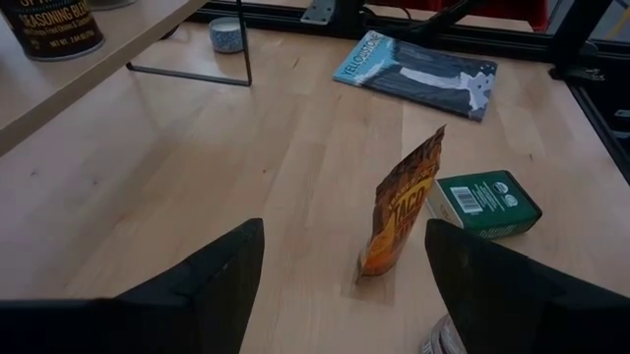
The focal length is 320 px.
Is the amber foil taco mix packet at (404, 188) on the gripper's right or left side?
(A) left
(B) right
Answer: (B)
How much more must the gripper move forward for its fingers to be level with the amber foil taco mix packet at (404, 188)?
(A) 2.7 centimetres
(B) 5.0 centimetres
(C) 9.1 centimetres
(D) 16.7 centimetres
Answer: (C)
